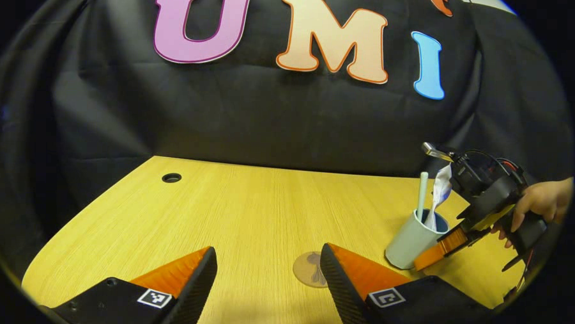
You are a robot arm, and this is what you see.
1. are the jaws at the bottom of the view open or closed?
open
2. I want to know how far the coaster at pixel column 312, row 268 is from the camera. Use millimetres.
The depth is 267 millimetres.
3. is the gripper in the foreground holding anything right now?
no, nothing
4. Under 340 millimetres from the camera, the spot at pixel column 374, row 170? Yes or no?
no
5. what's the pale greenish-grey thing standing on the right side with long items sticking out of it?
it's a cup.
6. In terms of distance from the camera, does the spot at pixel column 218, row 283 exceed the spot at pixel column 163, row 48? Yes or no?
no
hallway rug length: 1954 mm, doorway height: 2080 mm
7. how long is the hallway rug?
the hallway rug is 1954 mm long.
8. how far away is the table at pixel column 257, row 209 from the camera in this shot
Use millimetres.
Depth: 409 millimetres.
